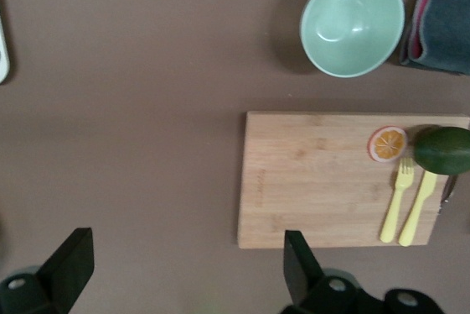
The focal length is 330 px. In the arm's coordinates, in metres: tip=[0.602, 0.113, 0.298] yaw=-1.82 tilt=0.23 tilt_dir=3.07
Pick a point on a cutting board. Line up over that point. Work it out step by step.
Cutting board: pixel (312, 180)
Going straight down, the gripper lands at: (193, 89)
Error right in the image: about 0.178 m
Error up in the image: about -0.145 m
Image right, in the arm's axes = (cos(yaw), sin(yaw)) = (cos(-1.82), sin(-1.82)) = (-0.247, -0.969)
Image up, in the arm's axes = (-sin(yaw), cos(yaw)) = (0.969, -0.247)
Move = error right * image right + error up * image up = 0.178 * (-0.247, -0.969) + (-0.145) * (0.969, -0.247) = (-0.184, -0.137) m
Goal = tip + move = (0.602, 0.113) + (-0.184, -0.137) = (0.418, -0.024) m
Distance to move = sqrt((-0.184)^2 + (-0.137)^2) = 0.229 m
Lined up before the move (within 0.02 m)? 0.229 >= 0.02, so no
